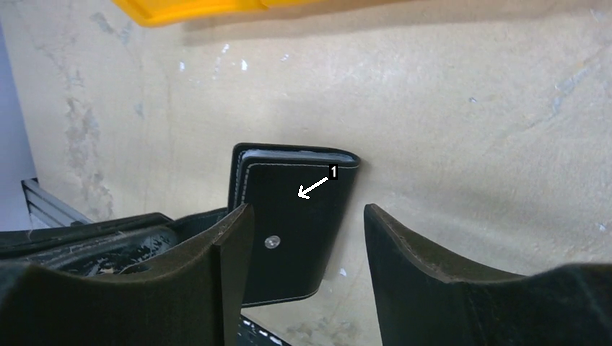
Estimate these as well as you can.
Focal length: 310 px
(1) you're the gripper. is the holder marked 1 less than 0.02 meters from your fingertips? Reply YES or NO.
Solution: NO
